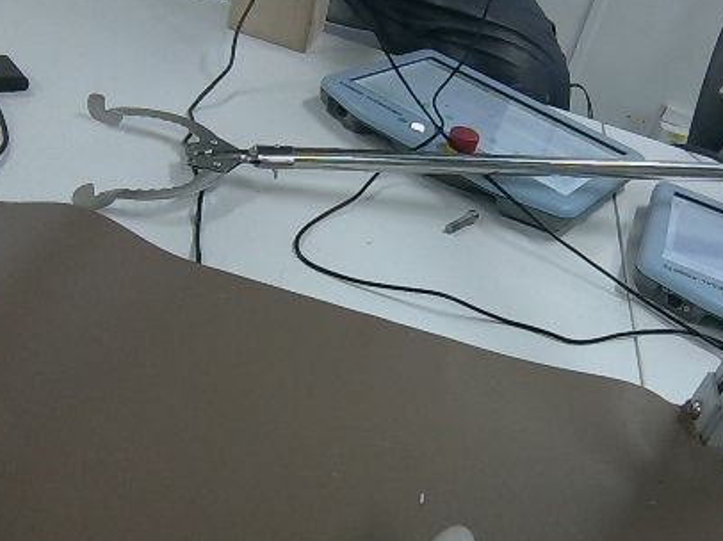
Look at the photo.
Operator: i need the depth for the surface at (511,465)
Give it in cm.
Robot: The surface at (511,465) lies at roughly 34.8 cm from the camera.
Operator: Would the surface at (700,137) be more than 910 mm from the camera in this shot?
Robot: Yes
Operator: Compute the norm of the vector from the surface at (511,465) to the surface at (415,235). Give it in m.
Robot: The distance from the surface at (511,465) to the surface at (415,235) is 0.373 m.
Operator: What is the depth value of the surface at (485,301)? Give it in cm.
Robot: The surface at (485,301) lies at roughly 64.6 cm from the camera.
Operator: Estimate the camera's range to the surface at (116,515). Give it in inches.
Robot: In camera coordinates, the surface at (116,515) has a depth of 11.3 in.
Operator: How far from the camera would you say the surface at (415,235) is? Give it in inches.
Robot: Relative to the camera, the surface at (415,235) sits at a depth of 27.7 in.
